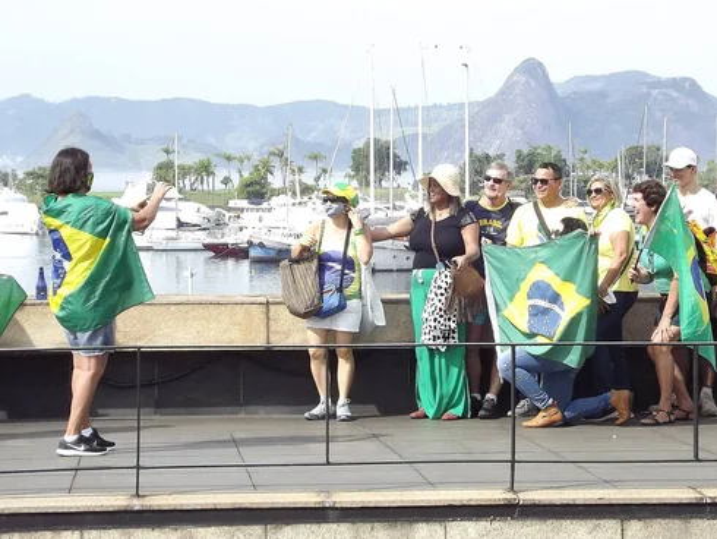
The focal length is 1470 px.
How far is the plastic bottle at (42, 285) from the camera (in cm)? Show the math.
Endpoints: (41, 266), (41, 300)
Real size ≈ 34.0 cm
Size in the image = 300 − 266 = 34 px
Depth = focal length × real size / size in the image = 1470 × 34.0 / 34 = 1470.0 cm
